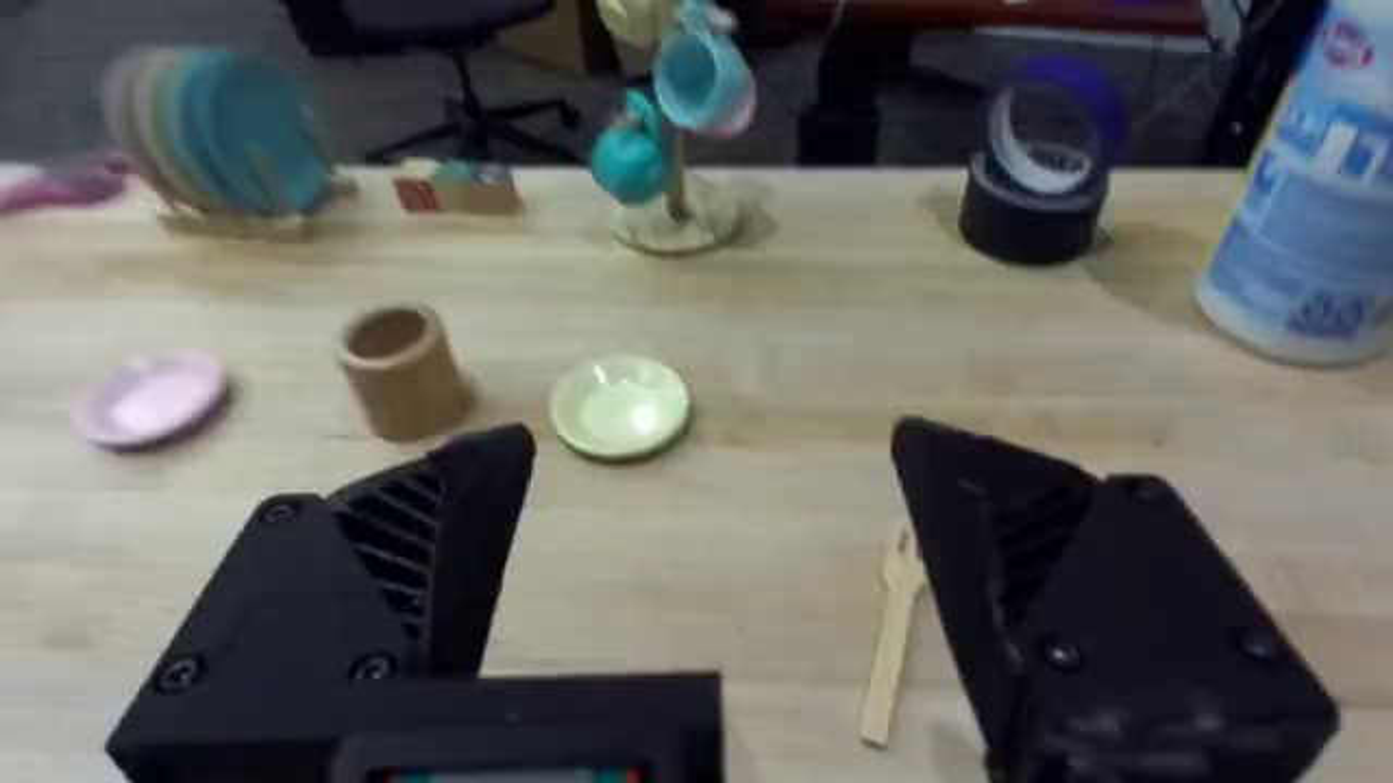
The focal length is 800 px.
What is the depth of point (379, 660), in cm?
11.3
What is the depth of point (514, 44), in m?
3.079
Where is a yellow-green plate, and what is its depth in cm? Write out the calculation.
Location: (621, 401)
Edges: (549, 407), (688, 407)
Size in the image = 688 − 549 = 139 px
Physical size ≈ 8.1 cm
Distance from the camera = focal length × physical size / size in the image = 800 × 8.1 / 139 = 46.6 cm
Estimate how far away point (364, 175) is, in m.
0.685
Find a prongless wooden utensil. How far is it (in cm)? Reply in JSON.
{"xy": [902, 573], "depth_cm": 38.3}
